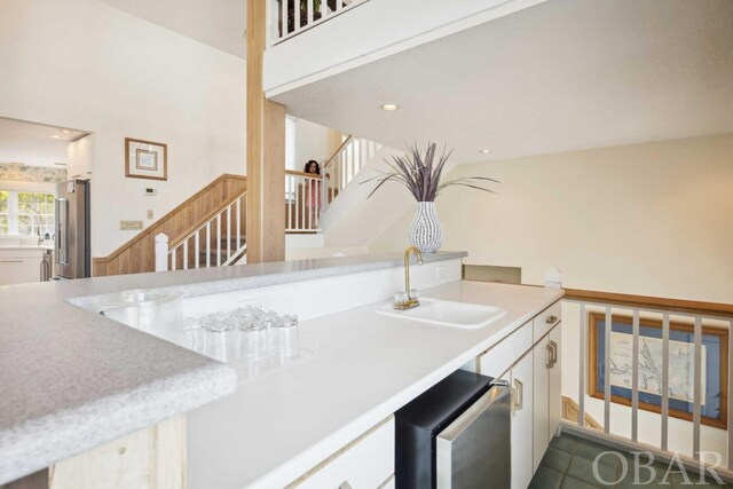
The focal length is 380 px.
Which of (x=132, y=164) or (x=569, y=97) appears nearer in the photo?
(x=569, y=97)

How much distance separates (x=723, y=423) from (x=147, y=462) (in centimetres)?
507

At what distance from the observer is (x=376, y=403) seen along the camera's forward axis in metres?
0.77

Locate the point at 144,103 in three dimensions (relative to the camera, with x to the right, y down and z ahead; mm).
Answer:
(-2531, -1609, 4305)

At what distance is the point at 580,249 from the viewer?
14.0 ft

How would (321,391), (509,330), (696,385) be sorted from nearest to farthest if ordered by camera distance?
(321,391) < (509,330) < (696,385)

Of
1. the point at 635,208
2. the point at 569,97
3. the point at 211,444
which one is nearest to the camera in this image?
the point at 211,444

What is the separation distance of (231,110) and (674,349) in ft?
19.7

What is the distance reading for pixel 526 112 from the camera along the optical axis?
2734 millimetres

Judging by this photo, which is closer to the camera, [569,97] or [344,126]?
[569,97]

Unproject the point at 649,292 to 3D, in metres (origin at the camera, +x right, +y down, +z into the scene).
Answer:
(2.91, 0.49, 3.87)

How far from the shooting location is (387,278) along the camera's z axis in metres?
1.90

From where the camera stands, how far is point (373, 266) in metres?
1.79

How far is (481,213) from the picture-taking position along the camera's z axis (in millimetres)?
5094

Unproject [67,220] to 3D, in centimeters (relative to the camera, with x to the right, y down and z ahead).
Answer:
(-343, -28, 432)

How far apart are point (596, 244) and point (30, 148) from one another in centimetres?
732

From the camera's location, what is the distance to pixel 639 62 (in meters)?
1.92

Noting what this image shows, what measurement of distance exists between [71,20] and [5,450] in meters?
5.07

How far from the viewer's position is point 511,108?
8.62 ft

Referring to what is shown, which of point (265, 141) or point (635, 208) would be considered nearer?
point (265, 141)

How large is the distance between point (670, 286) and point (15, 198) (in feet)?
30.8

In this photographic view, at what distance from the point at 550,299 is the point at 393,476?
56.6 inches

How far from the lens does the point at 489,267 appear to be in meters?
5.06
